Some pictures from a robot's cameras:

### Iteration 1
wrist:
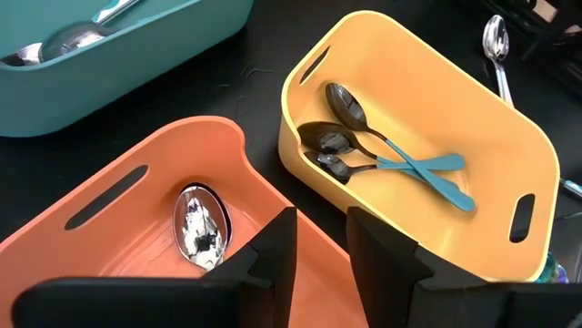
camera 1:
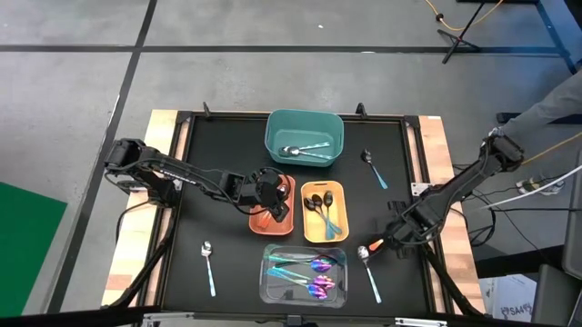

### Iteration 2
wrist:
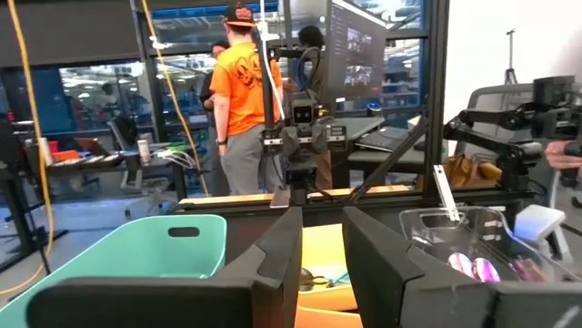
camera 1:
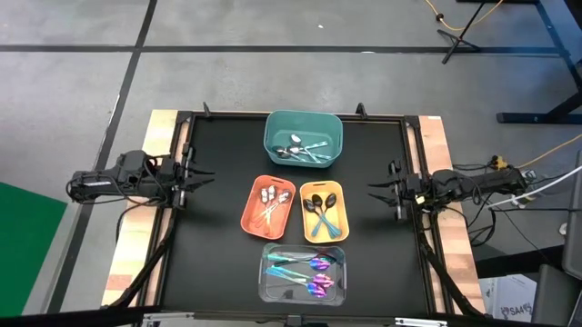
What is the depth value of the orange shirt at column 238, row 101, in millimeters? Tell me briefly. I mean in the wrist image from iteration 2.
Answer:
1734 millimeters.
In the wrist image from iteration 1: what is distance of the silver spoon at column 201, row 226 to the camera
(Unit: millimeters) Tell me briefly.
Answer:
195 millimeters or so.
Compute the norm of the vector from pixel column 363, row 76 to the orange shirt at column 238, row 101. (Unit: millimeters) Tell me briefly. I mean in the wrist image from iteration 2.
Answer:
Around 762 millimeters, point to point.
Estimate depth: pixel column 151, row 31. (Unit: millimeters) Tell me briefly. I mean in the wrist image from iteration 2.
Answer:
Roughly 3260 millimeters from the viewpoint.
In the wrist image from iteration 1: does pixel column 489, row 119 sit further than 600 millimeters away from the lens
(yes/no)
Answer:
no
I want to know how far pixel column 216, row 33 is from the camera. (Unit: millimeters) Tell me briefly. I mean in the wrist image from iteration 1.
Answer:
Roughly 252 millimeters from the viewpoint.
